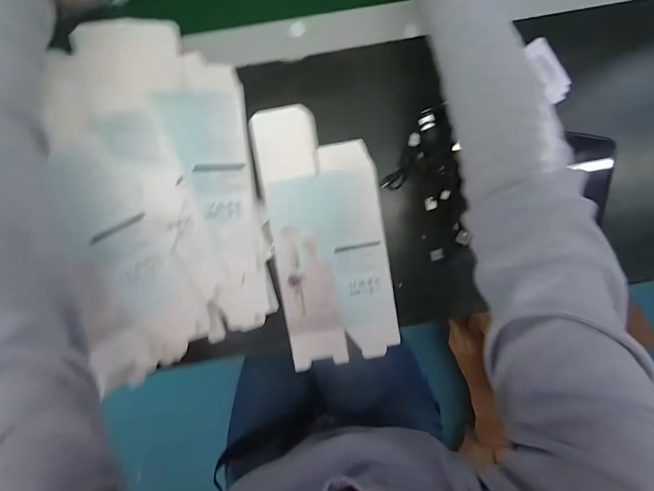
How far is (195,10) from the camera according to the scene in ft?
1.192

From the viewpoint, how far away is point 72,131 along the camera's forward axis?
0.304 metres

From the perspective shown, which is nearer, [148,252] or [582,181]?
[582,181]

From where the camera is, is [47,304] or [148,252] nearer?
[47,304]

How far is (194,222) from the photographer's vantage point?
1.132 ft

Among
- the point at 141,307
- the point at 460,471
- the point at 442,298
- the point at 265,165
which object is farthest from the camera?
the point at 442,298

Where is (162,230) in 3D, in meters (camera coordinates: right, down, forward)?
(-0.153, -0.014, 0.333)

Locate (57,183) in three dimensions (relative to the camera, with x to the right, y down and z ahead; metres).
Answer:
(-0.217, -0.050, 0.288)

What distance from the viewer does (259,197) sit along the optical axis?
0.370 metres

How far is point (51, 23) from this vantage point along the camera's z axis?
286mm

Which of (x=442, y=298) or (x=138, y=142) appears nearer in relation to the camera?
(x=138, y=142)

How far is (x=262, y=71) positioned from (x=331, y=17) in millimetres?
85

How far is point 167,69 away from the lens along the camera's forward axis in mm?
355

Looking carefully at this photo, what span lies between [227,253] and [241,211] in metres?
0.044

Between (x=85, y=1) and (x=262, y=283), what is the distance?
0.329m

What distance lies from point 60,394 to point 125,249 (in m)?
0.144

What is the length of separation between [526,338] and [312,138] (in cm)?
26.5

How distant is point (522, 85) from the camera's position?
249 mm

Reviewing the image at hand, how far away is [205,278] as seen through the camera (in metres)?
0.342

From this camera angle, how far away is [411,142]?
0.380 m

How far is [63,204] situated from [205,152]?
0.129 metres

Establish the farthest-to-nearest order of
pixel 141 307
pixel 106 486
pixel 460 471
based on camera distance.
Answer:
1. pixel 141 307
2. pixel 460 471
3. pixel 106 486

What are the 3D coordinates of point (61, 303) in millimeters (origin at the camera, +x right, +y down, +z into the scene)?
(-180, 39, 243)
